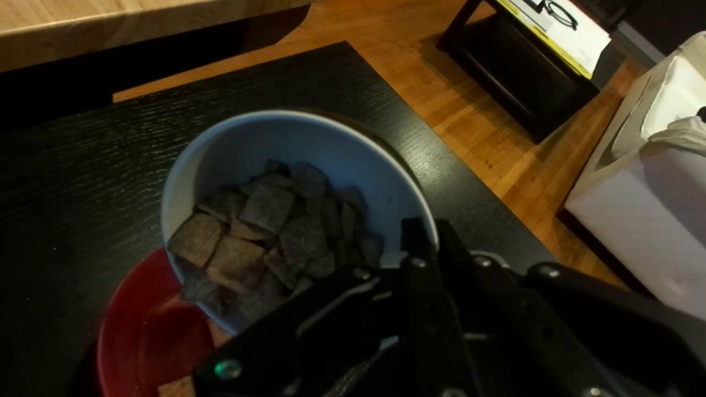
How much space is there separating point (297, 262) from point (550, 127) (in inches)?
90.68

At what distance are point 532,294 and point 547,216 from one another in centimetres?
198.3

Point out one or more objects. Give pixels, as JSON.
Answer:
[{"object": "black bowl", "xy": [353, 151]}]

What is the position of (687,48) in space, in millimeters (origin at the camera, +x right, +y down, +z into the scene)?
(2396, -1102, 2924)

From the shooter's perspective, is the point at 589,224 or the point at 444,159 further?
the point at 589,224

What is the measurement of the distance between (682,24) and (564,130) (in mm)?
2739

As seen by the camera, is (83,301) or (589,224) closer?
(83,301)

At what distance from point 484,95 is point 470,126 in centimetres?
36.1

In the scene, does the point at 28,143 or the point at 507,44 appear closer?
the point at 28,143

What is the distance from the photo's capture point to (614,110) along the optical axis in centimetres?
308.1

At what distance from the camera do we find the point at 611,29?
425.2 cm

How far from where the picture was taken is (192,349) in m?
0.24

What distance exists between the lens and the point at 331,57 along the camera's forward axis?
466 millimetres

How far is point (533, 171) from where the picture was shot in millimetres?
2052

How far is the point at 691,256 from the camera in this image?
160.1 cm

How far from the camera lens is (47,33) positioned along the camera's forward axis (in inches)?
10.77

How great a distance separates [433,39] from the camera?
2363 millimetres

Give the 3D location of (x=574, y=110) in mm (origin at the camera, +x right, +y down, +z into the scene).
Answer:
(1118, -462, 2069)
